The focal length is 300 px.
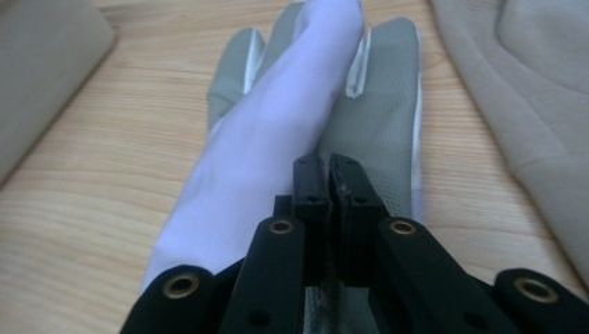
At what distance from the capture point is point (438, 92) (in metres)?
0.153

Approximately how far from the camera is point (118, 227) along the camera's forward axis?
0.164m

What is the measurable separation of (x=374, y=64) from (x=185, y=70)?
0.140m

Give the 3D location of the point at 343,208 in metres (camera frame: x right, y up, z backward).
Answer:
(0.012, -0.010, -0.076)

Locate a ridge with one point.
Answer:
(278,131)

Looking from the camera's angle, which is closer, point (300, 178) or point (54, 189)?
point (300, 178)

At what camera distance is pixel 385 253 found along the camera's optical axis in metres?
0.065

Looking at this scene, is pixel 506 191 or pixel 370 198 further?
pixel 506 191

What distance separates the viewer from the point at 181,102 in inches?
8.08

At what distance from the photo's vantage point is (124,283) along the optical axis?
5.71 inches

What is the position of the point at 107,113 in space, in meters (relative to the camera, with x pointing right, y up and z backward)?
(-0.138, 0.040, -0.223)

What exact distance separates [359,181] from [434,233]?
5.5cm

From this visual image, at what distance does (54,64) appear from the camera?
228mm

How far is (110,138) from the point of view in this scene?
20.6 cm

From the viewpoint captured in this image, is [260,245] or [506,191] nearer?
[260,245]

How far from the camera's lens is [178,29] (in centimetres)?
25.8

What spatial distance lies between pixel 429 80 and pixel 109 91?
233 mm

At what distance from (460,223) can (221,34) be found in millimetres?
212
